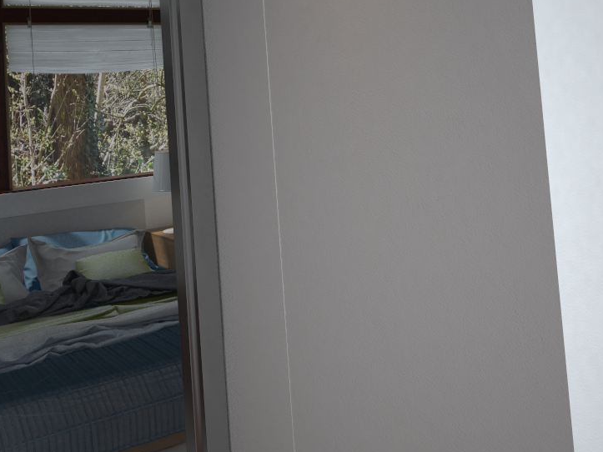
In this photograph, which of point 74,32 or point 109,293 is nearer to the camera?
point 109,293

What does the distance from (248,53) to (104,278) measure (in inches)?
142

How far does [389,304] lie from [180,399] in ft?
7.78

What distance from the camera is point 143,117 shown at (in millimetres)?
5649

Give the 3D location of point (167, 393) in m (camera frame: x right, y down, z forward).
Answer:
(-0.56, 0.67, 3.24)

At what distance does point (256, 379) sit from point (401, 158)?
59 cm

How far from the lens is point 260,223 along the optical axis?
4.24 ft

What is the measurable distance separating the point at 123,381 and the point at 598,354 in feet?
8.74

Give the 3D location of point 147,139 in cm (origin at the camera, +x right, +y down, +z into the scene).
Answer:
(-121, -66, 569)

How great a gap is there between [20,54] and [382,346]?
470cm

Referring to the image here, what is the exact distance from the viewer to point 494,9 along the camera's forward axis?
0.79m

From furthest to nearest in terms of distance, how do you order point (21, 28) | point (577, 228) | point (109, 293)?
point (21, 28), point (109, 293), point (577, 228)

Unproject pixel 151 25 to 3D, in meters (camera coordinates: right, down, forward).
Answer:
(-1.19, -1.55, 5.53)

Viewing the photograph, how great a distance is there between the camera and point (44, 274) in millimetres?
4708

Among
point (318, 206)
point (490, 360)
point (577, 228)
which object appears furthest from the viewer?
point (318, 206)

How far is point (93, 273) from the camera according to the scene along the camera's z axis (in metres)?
4.61

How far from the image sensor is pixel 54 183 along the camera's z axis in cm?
534

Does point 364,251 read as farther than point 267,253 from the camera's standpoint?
No

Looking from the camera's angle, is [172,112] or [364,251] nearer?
[364,251]

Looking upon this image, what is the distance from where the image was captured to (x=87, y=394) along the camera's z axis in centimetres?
313

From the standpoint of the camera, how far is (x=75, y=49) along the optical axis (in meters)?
5.25

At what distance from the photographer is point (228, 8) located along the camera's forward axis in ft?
4.21

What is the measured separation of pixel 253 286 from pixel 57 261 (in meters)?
3.65
